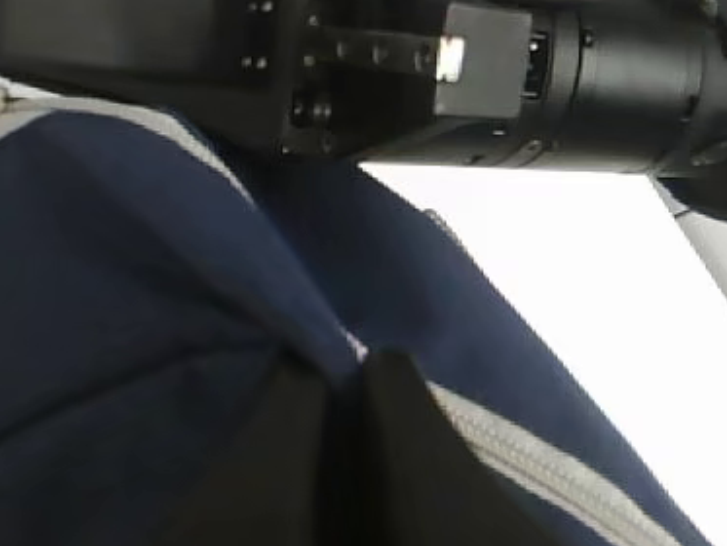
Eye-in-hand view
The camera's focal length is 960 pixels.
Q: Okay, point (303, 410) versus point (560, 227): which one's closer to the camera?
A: Point (303, 410).
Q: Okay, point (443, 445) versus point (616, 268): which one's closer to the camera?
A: Point (443, 445).
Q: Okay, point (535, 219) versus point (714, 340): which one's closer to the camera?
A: Point (535, 219).
